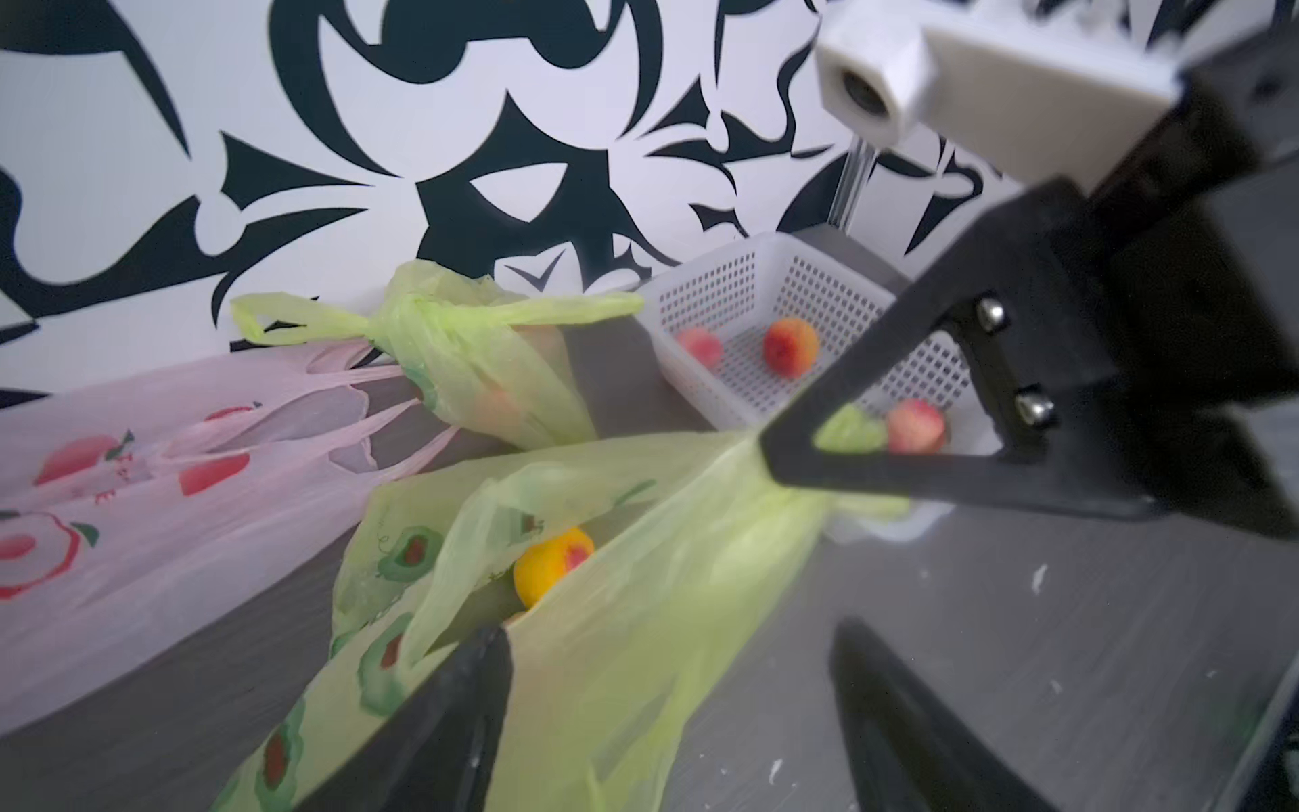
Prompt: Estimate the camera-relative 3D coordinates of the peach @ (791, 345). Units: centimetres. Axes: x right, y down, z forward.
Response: (15.3, -5.0, 53.4)

